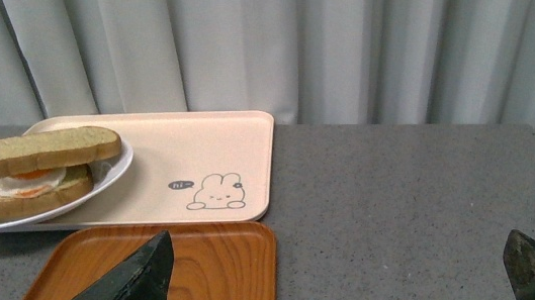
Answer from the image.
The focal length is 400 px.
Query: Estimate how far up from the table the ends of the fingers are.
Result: 9.1 inches
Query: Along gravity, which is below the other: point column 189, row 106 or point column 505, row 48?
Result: Point column 189, row 106
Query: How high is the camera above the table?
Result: 11.9 inches
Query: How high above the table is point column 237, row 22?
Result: 6.3 inches
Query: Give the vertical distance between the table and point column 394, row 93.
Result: 1.5 inches
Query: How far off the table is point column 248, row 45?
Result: 5.0 inches
